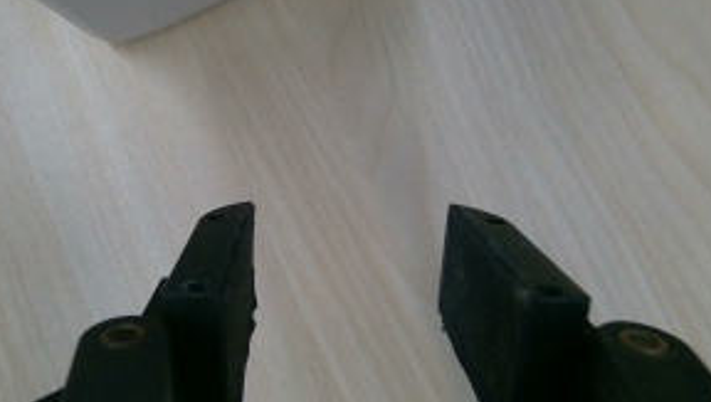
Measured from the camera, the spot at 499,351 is 7.9 centimetres away.
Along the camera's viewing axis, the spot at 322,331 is 21.8 centimetres out.
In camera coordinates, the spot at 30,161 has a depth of 20.7 centimetres.
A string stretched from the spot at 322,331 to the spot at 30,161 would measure 13.9 centimetres.
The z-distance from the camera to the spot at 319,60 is 21.8 centimetres.
